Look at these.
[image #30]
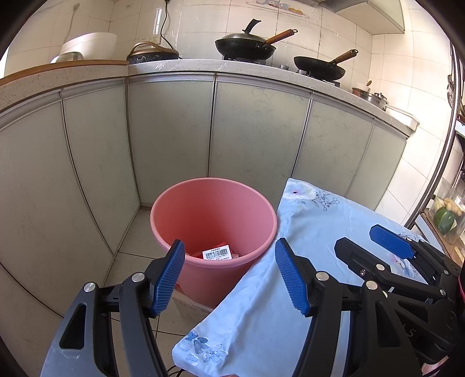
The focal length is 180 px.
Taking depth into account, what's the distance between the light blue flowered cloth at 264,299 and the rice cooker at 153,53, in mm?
982
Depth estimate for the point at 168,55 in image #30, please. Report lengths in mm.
640
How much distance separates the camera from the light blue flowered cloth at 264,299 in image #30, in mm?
197
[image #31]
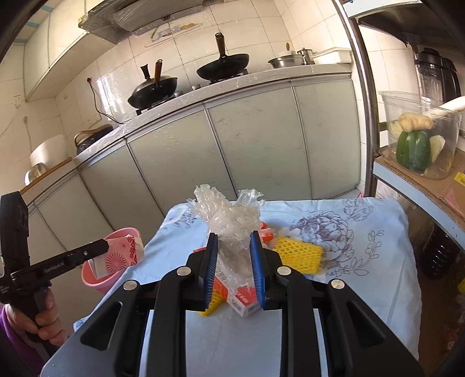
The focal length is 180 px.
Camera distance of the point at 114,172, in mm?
756
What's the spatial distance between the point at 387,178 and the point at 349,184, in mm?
739
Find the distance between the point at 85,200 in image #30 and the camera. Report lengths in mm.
440
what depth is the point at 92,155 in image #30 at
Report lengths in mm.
449
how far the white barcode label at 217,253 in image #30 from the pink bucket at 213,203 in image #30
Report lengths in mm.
186
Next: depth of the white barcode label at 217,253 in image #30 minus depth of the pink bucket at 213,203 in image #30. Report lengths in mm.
-172
